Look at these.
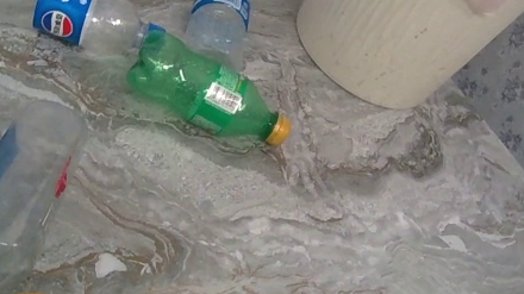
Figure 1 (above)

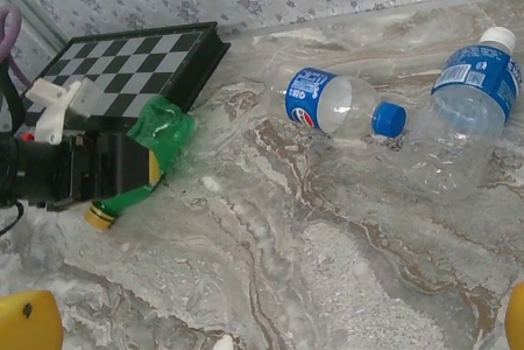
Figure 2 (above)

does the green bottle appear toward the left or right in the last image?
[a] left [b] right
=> [a]
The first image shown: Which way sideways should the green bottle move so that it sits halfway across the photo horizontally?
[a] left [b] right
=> [b]
